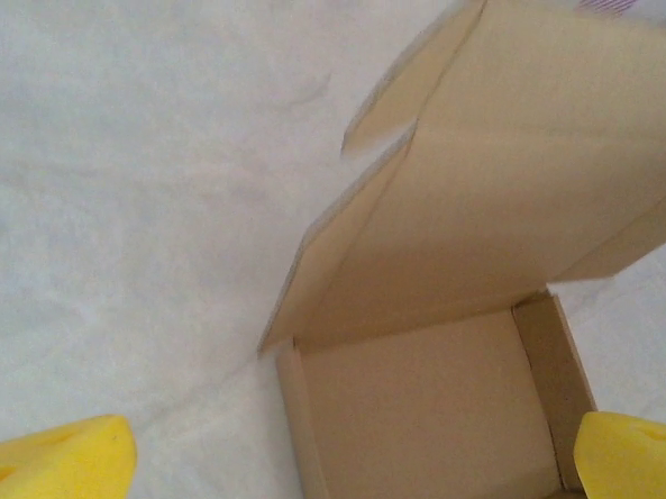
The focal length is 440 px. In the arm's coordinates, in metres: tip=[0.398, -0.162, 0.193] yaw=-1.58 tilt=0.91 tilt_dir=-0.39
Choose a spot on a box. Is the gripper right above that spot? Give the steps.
Box: pixel (555, 154)
Where the gripper would land: (217, 441)
Offset right in the image ~ 0.086 m
Offset up in the image ~ 0.100 m
Image right, in the arm's axes = (cos(yaw), sin(yaw)) = (cos(-1.58), sin(-1.58)) = (-0.009, -1.000)
Image up, in the arm's axes = (-sin(yaw), cos(yaw)) = (1.000, -0.009)
Move = offset right * image right + offset up * image up = 0.086 * (-0.009, -1.000) + 0.100 * (1.000, -0.009) = (0.099, -0.087) m
Goal = tip + move = (0.398, -0.162) + (0.099, -0.087) = (0.497, -0.249) m
Length of the move = sqrt(0.099**2 + (-0.087)**2) = 0.132 m
Lined up (within 0.02 m)? 0.132 >= 0.02, so no
